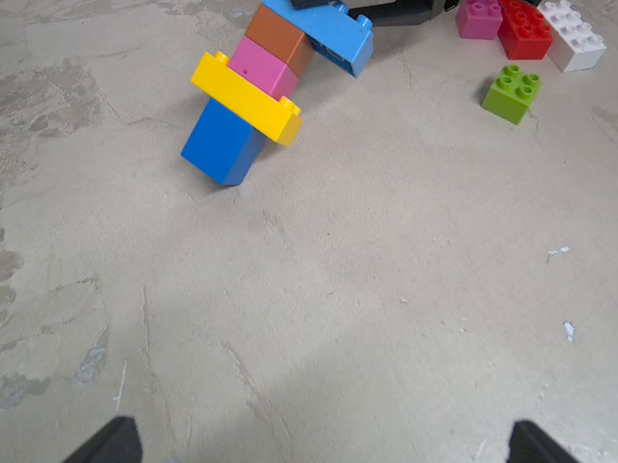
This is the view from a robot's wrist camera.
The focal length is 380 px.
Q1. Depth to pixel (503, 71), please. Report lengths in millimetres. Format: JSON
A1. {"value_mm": 287}

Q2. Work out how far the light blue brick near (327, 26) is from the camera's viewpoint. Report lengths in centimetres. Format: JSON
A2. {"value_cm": 21.7}

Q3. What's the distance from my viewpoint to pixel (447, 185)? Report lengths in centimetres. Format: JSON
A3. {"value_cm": 25.9}

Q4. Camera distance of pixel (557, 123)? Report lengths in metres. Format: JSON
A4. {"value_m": 0.288}

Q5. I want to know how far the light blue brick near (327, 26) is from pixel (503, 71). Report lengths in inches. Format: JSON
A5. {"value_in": 6.2}

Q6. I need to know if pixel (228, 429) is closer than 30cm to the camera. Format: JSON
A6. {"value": true}

